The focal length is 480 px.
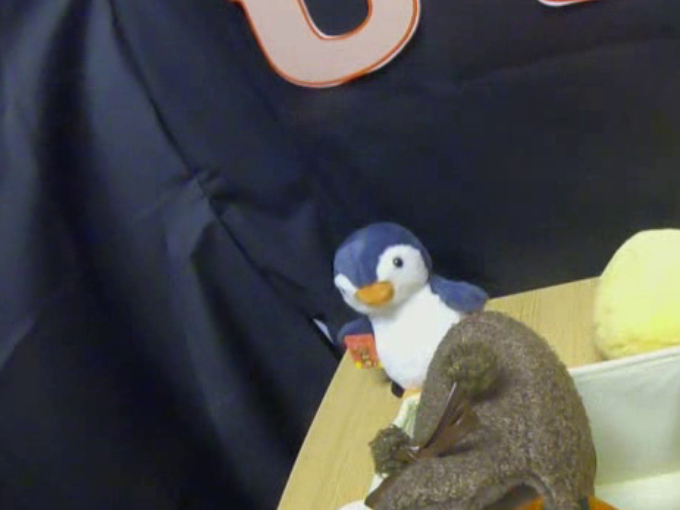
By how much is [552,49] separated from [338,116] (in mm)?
326

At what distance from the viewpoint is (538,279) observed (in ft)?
2.28

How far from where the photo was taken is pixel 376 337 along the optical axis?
535 mm

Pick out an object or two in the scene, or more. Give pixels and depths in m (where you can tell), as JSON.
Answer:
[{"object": "brown felt shoe", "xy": [498, 426]}, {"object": "plush penguin", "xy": [392, 302], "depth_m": 0.482}, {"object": "yellow round cushion", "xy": [674, 299], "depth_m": 0.304}]

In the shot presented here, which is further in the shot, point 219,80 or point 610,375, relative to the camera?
point 219,80

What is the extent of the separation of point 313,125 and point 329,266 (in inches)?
11.98

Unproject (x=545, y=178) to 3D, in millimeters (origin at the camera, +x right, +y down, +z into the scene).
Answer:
(267, -123, 599)

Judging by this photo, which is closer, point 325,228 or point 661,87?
point 661,87

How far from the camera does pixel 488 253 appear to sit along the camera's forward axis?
714mm

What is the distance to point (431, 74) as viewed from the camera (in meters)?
0.60

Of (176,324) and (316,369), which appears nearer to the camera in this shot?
(176,324)

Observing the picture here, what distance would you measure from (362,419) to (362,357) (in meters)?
0.10

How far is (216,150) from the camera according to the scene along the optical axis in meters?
0.84

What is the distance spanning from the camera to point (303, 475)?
0.56 m

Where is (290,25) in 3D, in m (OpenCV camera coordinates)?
(-0.117, -0.380, 0.653)

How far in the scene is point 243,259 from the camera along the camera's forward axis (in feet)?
2.98

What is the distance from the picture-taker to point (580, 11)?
0.45 m

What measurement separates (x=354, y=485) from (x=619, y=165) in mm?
560
